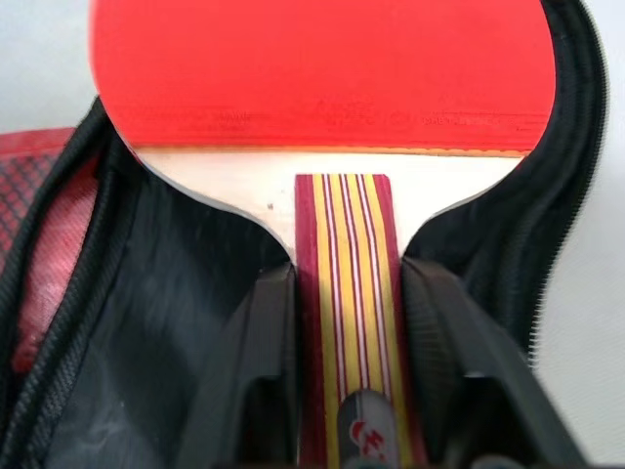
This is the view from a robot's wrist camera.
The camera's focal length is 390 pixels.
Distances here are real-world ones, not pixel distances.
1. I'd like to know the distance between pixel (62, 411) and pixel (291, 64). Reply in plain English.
~11.5 centimeters
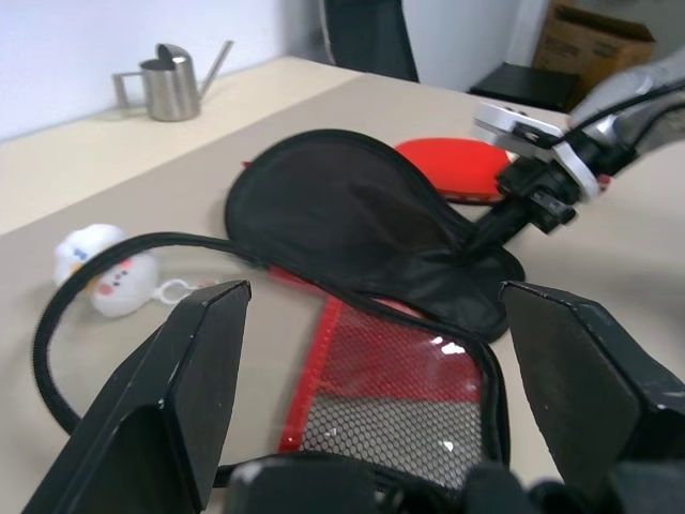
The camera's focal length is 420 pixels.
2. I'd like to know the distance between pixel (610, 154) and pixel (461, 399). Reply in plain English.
~21.0 centimeters
